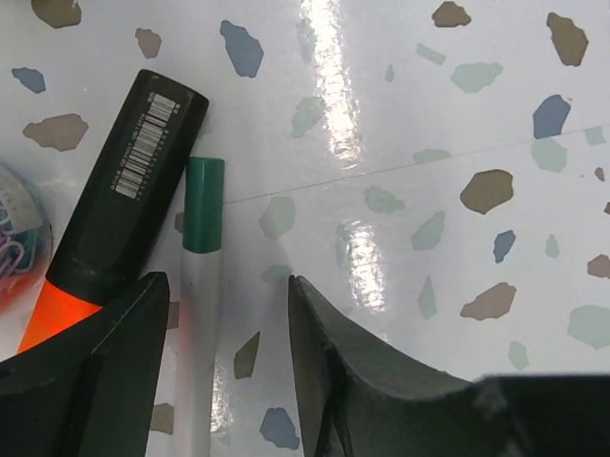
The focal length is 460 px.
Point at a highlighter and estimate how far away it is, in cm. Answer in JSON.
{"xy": [106, 245], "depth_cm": 14.0}
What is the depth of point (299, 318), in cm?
11.8
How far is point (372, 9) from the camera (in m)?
0.148
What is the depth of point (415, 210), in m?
0.157
